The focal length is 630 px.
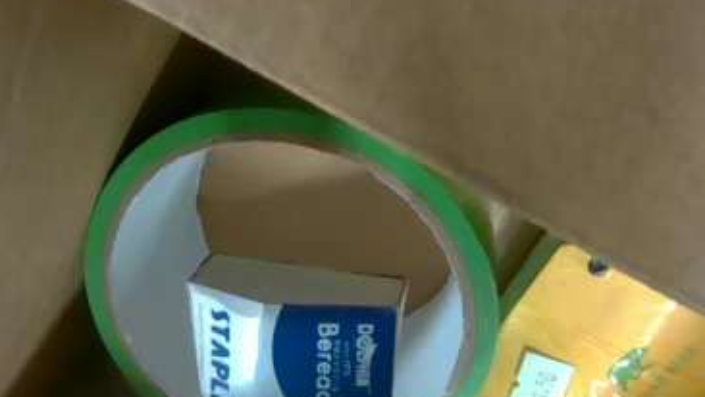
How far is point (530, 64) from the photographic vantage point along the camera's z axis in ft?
0.18

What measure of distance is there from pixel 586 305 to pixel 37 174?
0.405ft

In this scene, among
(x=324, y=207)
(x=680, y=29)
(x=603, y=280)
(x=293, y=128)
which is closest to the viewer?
(x=680, y=29)

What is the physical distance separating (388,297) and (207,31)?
0.137ft

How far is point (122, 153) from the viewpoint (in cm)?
12.5

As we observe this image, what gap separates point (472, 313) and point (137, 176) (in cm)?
7.1

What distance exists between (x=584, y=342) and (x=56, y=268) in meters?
0.12

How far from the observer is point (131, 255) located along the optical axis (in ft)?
0.46

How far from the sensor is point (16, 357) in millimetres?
130

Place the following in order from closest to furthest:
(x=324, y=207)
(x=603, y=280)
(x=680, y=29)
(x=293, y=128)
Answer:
(x=680, y=29)
(x=293, y=128)
(x=603, y=280)
(x=324, y=207)

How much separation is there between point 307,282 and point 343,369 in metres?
0.01

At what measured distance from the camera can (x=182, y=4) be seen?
0.06 metres

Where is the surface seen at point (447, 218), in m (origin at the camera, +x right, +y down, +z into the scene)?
(0.017, 0.004, 0.115)

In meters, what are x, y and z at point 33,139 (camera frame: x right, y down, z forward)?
(-0.046, -0.009, 0.087)

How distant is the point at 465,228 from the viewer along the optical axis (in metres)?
0.12

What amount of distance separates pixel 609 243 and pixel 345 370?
0.119 ft

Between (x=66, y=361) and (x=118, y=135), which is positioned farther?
(x=66, y=361)

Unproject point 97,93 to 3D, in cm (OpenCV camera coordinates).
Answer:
(-4.2, -1.7, 9.9)

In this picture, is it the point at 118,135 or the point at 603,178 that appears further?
the point at 118,135

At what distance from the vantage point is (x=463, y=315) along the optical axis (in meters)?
0.13

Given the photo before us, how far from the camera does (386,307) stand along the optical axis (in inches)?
3.13

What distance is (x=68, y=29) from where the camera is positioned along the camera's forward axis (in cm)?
8.0
